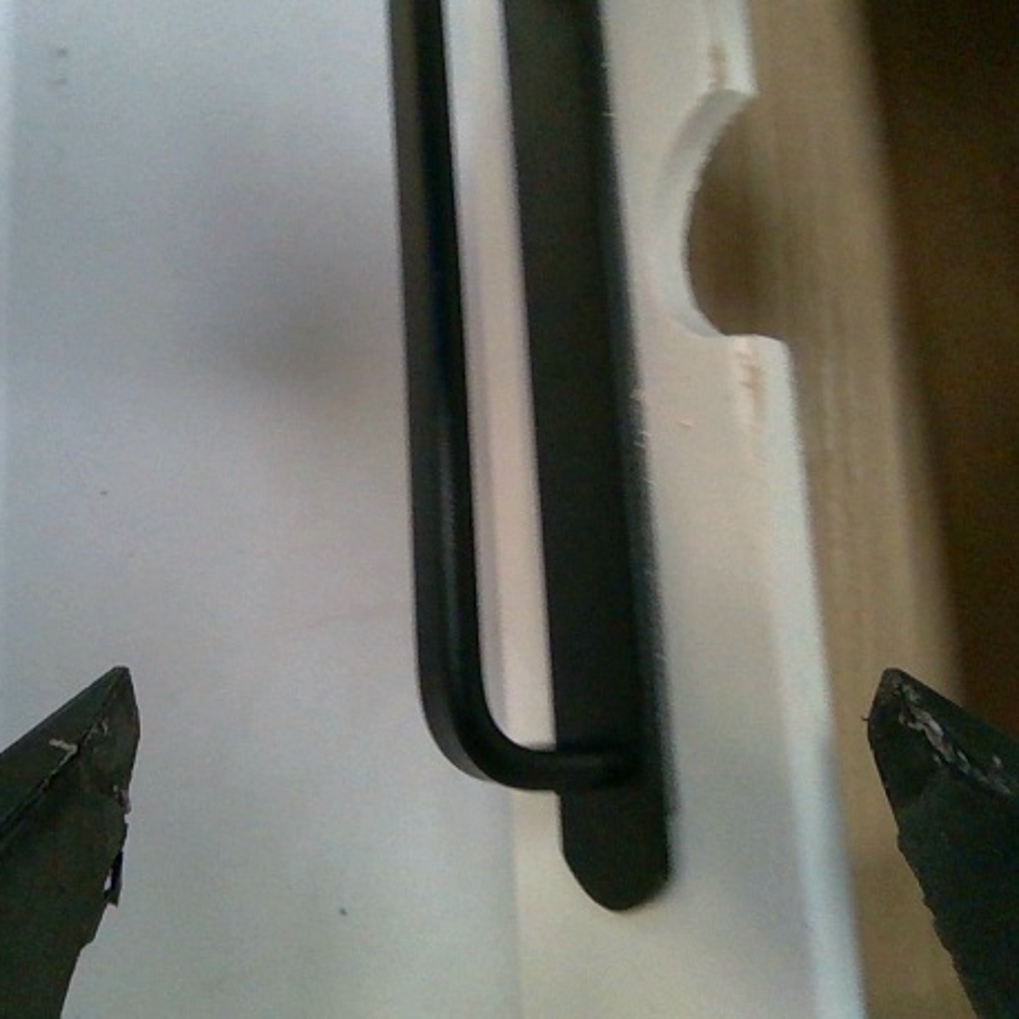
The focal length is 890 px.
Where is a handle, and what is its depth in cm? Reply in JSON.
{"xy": [604, 768], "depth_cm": 14.3}
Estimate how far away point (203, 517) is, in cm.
28.9
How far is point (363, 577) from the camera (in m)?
0.31
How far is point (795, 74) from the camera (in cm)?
24.5
